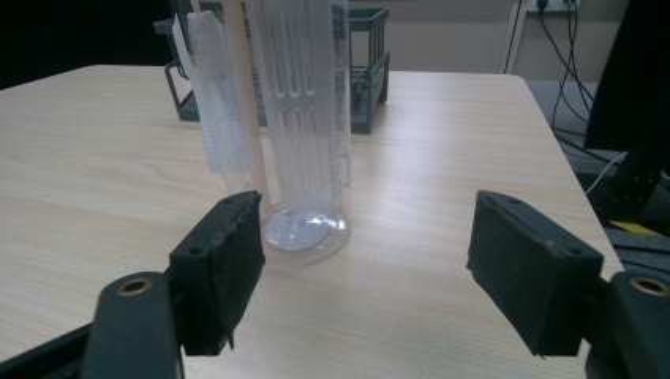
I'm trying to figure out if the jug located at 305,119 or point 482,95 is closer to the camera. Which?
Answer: The jug located at 305,119
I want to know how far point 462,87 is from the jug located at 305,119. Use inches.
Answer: 14 inches
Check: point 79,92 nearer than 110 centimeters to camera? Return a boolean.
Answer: True
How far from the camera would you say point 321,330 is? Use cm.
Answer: 16 centimeters
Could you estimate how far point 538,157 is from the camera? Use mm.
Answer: 289 millimeters
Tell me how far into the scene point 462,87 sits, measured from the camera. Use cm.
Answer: 45 centimeters
